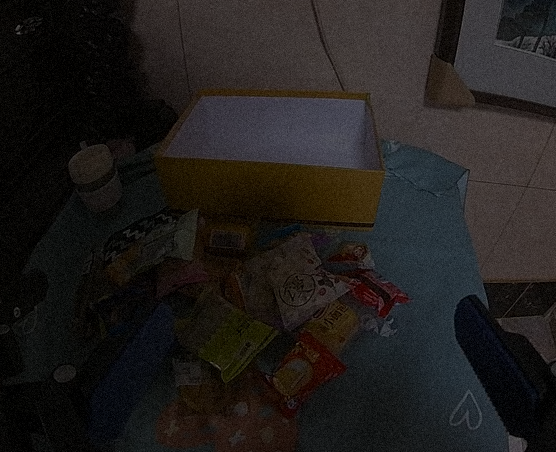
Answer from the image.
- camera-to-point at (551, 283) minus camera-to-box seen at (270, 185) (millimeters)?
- 469 millimeters
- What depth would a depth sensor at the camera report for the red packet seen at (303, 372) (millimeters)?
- 329 millimeters
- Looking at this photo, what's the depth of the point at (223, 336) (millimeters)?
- 352 millimeters
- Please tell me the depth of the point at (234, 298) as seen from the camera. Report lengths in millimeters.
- 395 millimeters
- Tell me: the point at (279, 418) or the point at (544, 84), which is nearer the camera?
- The point at (279, 418)
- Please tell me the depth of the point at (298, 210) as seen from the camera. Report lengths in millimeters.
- 487 millimeters
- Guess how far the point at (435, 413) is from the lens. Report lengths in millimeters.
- 304 millimeters
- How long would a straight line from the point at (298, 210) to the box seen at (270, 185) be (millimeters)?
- 58 millimeters
